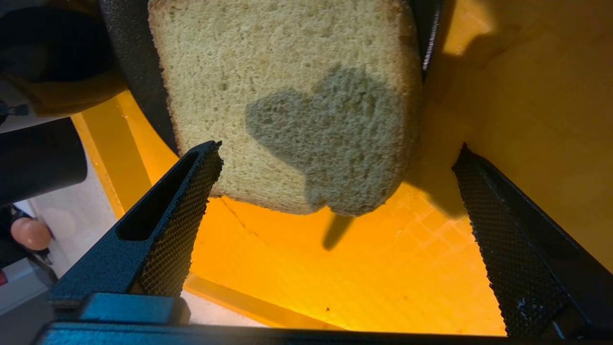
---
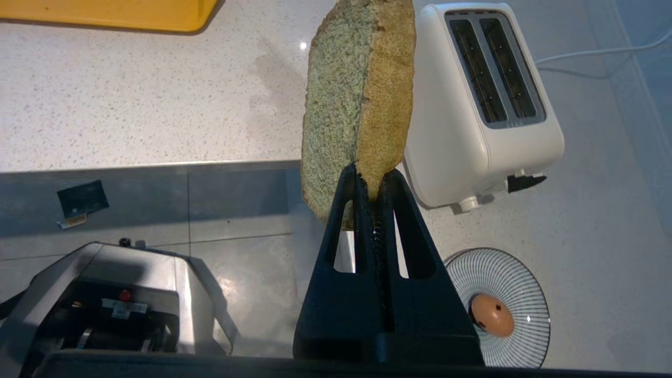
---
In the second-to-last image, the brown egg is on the left.
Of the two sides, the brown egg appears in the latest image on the right.
